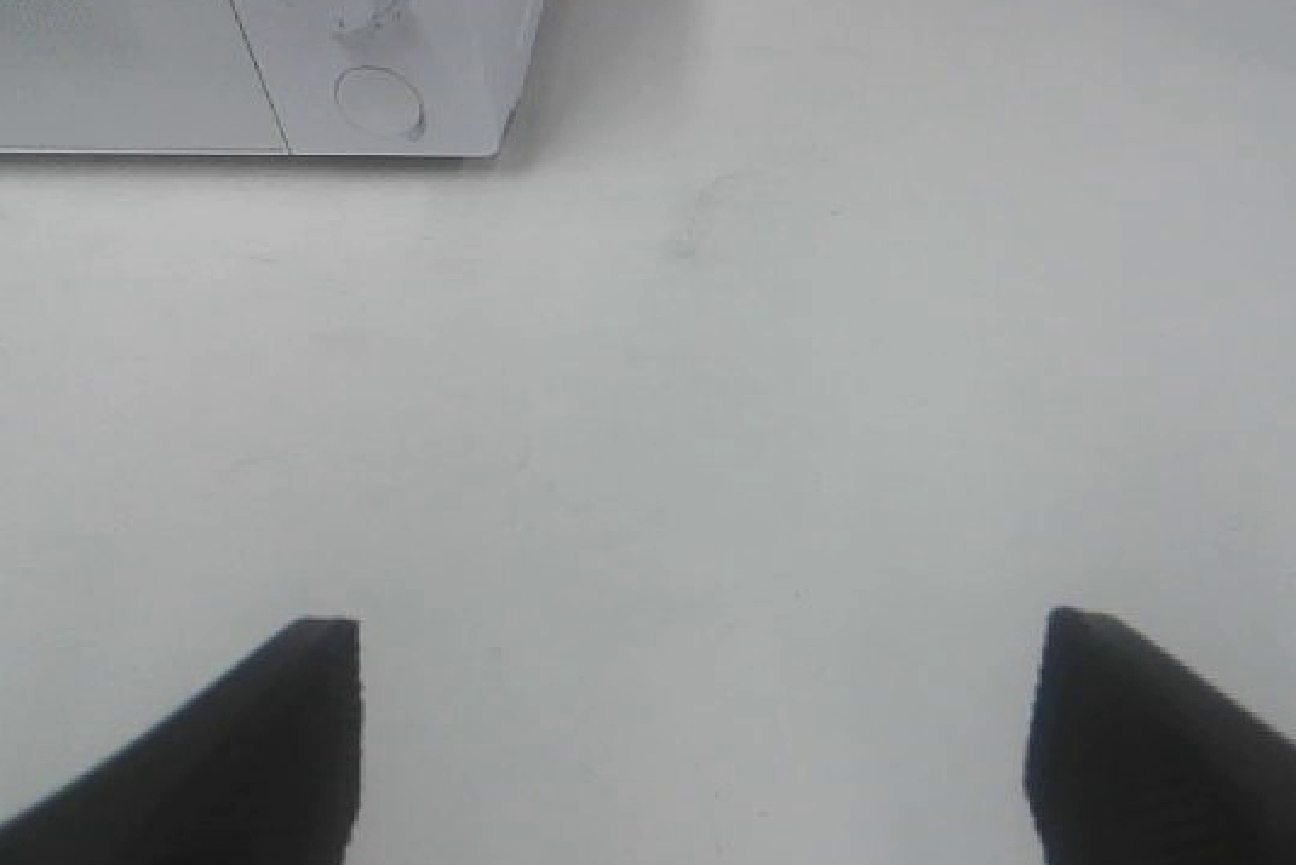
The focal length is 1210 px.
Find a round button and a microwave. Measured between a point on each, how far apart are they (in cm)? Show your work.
Round button: at (374, 95), depth ≈ 49.0 cm
Microwave: at (214, 3), depth ≈ 46.3 cm
Gap in the image plane ≈ 6.0 cm
Depth gap = 49.0 - 46.3 = 2.7 cm
Distance = sqrt(gap in the image plane^2 + depth gap^2) = sqrt(6.0^2 + 2.7^2) = 6.6 cm
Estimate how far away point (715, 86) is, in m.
0.57
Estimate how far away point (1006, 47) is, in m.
0.58
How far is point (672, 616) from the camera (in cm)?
38.3
